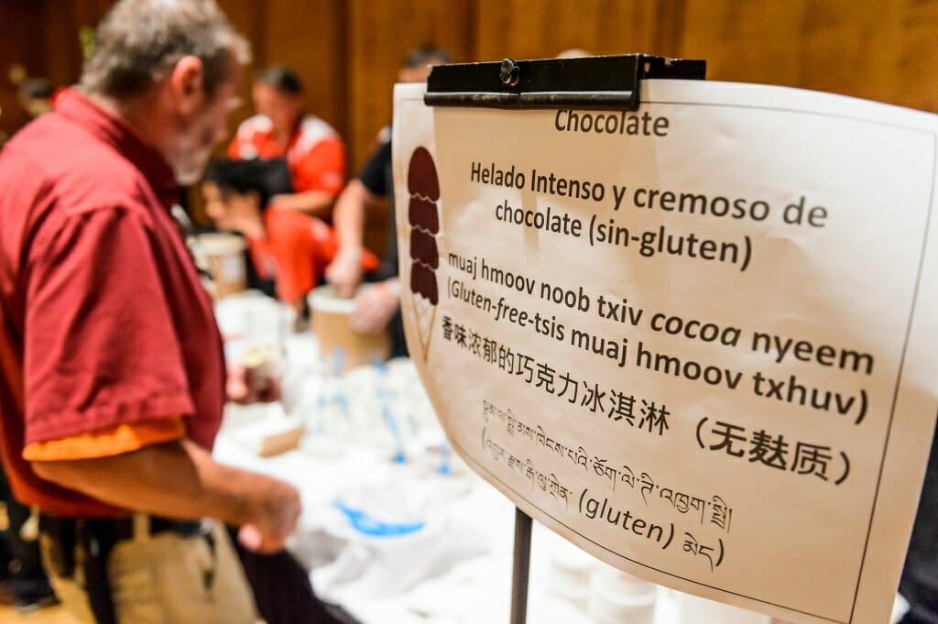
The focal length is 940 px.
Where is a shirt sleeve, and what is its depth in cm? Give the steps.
Location: (99, 328)
Opposite edges: (99, 210), (99, 428)
Apparent size = 428 − 210 = 218 px
Real size ≈ 25.0 cm
Distance = focal length × real size / apparent size = 940 × 25.0 / 218 = 107.8 cm
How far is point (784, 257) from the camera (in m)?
0.648
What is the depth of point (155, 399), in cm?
109.8
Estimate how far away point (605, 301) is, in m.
0.722
